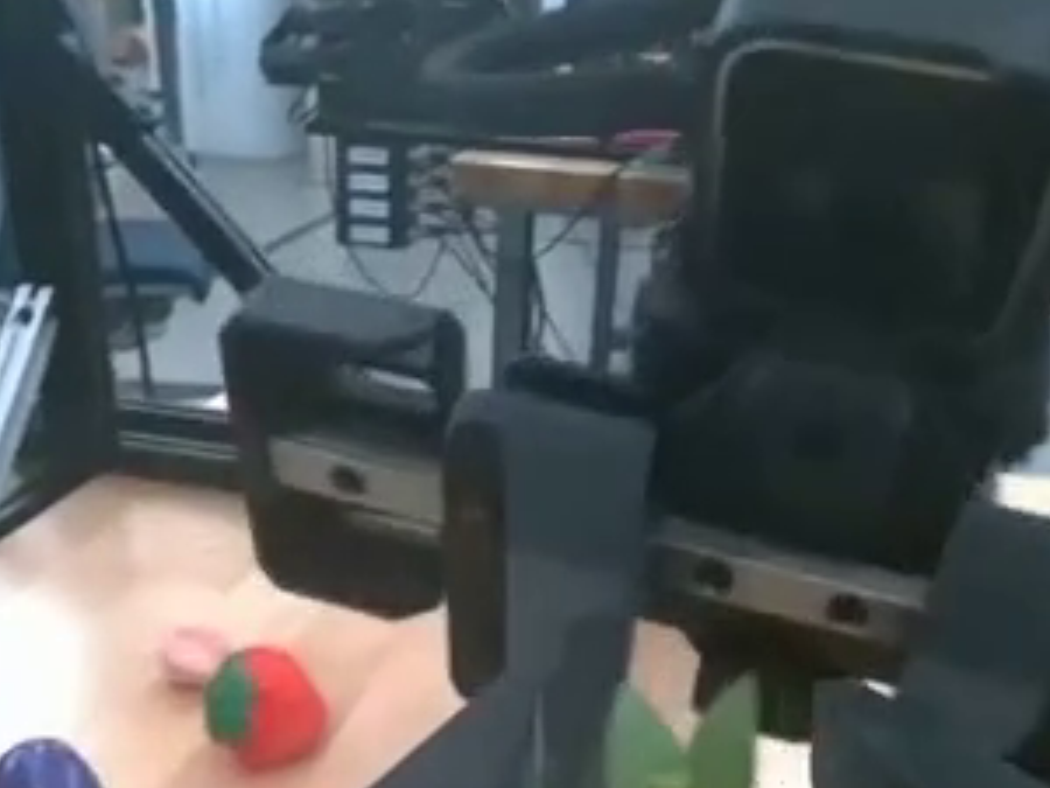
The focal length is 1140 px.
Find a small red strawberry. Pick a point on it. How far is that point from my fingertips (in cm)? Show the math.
Where the fingertips would meet: pixel (664, 757), depth ≈ 10.9 cm
Small red strawberry: pixel (260, 698), depth ≈ 42.4 cm
Forward = object depth − fingertip depth = 42.4 − 10.9 = 31.5 cm
Right of the fingertips ≈ -12.0 cm
Down from the fingertips ≈ 3.2 cm
Straight-line distance = √(forward² + right² + down²) = √(31.5² + (-12.0)² + 3.2²) = 33.9 cm
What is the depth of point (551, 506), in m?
0.152
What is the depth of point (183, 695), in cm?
48.0
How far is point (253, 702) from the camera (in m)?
0.424
